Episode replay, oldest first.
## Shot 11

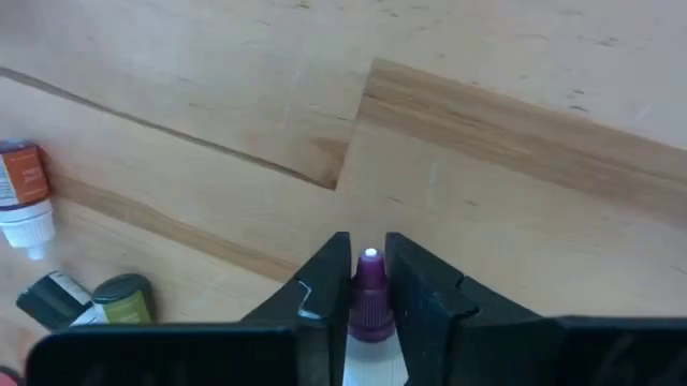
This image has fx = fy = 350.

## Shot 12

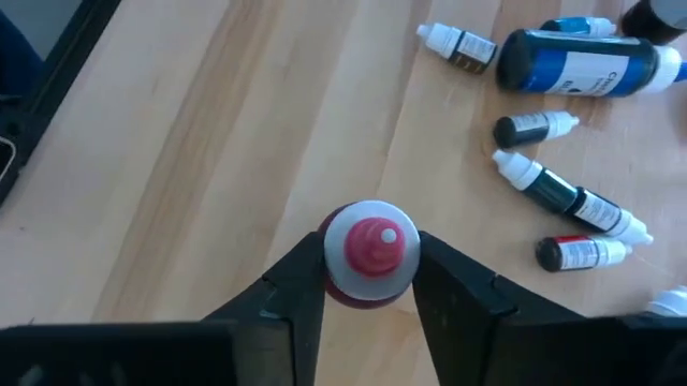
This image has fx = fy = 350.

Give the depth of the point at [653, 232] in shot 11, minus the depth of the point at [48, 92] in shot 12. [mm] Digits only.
-98
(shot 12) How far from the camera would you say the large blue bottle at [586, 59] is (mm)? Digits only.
193
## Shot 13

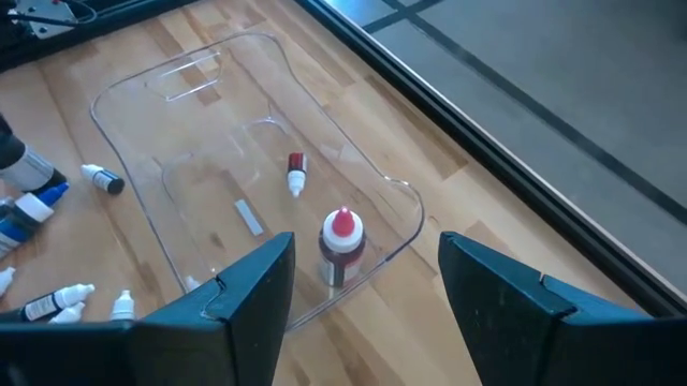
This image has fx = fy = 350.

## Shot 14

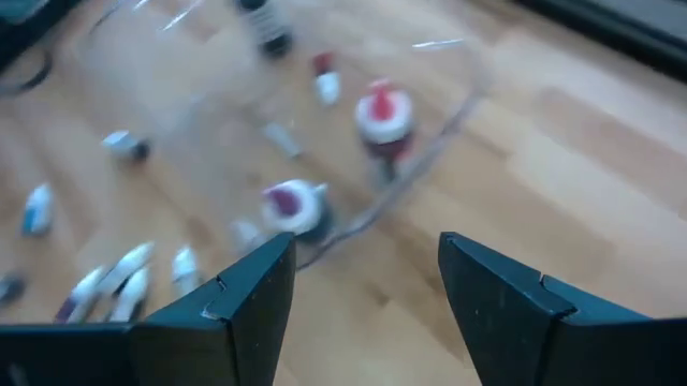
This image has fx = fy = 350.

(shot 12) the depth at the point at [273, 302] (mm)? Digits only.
64
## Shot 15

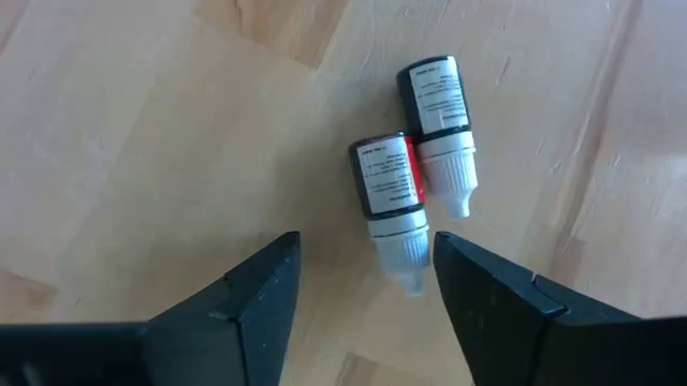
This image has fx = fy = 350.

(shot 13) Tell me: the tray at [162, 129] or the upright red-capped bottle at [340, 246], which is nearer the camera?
upright red-capped bottle
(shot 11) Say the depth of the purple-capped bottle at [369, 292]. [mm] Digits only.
94
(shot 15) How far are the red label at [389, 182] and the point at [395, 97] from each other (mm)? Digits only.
35
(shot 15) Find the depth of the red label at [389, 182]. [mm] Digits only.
98
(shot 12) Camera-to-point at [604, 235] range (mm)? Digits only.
193
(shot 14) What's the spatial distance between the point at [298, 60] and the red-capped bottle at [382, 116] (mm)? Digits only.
196
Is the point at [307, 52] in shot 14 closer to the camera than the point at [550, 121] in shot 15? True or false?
false
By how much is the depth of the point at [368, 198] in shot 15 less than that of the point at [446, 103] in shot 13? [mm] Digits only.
319
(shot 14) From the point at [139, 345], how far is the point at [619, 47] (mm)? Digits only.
377
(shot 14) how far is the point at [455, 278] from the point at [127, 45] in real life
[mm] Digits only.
452
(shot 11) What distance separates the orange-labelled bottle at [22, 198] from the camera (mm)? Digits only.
129
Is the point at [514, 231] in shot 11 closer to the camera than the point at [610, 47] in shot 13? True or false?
true
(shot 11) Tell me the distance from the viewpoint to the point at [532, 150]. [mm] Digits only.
98
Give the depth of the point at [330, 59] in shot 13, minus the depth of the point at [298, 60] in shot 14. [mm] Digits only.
125
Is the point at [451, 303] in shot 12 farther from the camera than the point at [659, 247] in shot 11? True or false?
false
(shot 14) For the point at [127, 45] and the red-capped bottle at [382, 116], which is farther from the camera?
point at [127, 45]
